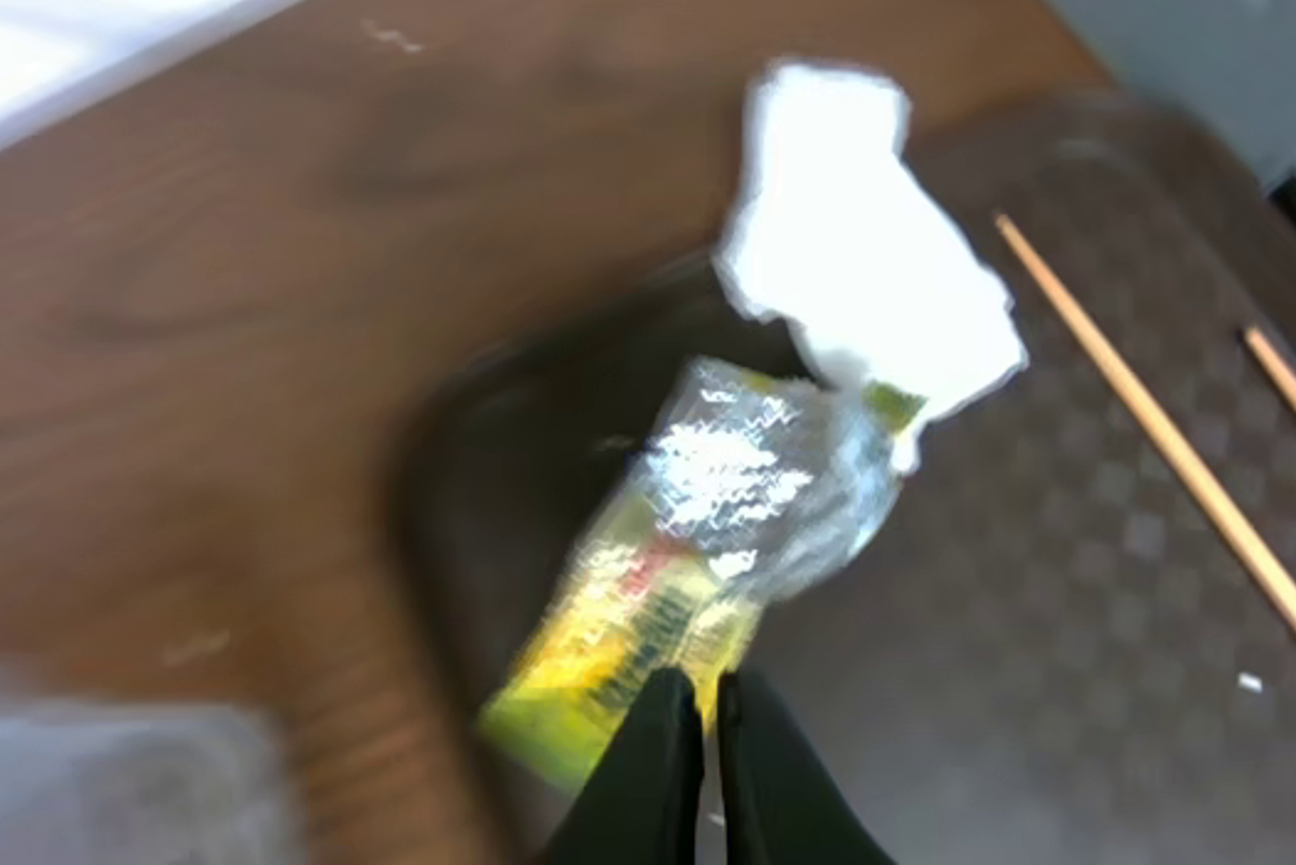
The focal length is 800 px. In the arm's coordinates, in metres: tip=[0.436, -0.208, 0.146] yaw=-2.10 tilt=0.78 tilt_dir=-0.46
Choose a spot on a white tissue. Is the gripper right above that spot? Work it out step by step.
White tissue: at (846, 259)
Going straight down, the gripper lands at: (734, 694)
Offset right in the picture ≈ 0.035 m
Offset up in the picture ≈ 0.132 m
Picture right, in the arm's axes = (cos(yaw), sin(yaw)) = (cos(-2.10), sin(-2.10)) = (-0.505, -0.863)
Picture up, in the arm's axes = (-sin(yaw), cos(yaw)) = (0.863, -0.505)
Move = offset right × picture right + offset up × picture up = 0.035 × (-0.505, -0.863) + 0.132 × (0.863, -0.505) = (0.096, -0.097) m
New position = tip + move = (0.436, -0.208) + (0.096, -0.097) = (0.532, -0.305) m
Length of the move = √(0.096² + (-0.097)²) = 0.136 m
Lined up (within 0.02 m)? 0.136 ≥ 0.02, so no
